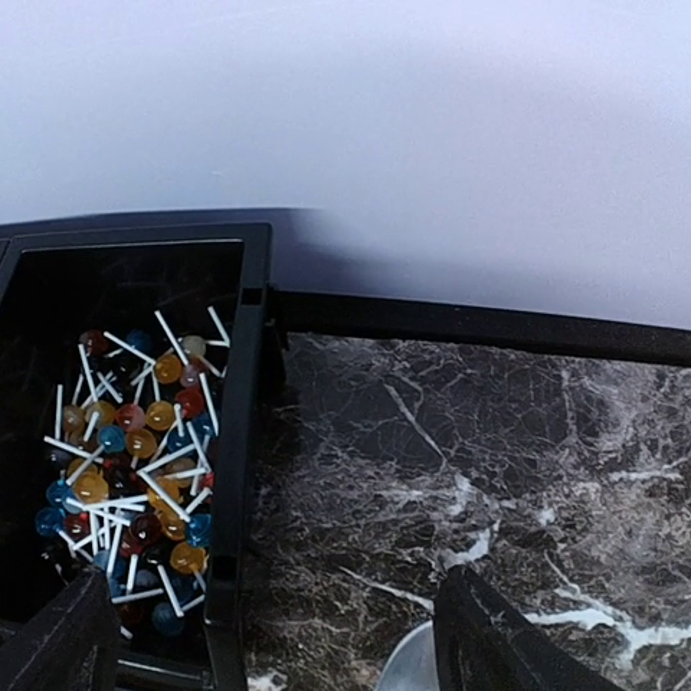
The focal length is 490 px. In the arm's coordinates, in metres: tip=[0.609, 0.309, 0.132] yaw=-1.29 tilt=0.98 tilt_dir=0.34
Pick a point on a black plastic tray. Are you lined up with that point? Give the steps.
Black plastic tray: at (97, 274)
Spot straight below the gripper: (302, 603)
Error right in the picture ~ -0.082 m
Error up in the picture ~ 0.129 m
Picture right, in the arm's axes = (cos(yaw), sin(yaw)) = (cos(-1.29), sin(-1.29)) = (0.277, -0.961)
Picture up, in the arm's axes = (-sin(yaw), cos(yaw)) = (0.961, 0.277)
Move = error right * picture right + error up * picture up = -0.082 * (0.277, -0.961) + 0.129 * (0.961, 0.277) = (0.101, 0.115) m
Target = tip + move = (0.609, 0.309) + (0.101, 0.115) = (0.710, 0.424) m
Distance to move = sqrt(0.101**2 + 0.115**2) = 0.153 m
Lined up (within 0.02 m)? 0.153 >= 0.02, so no
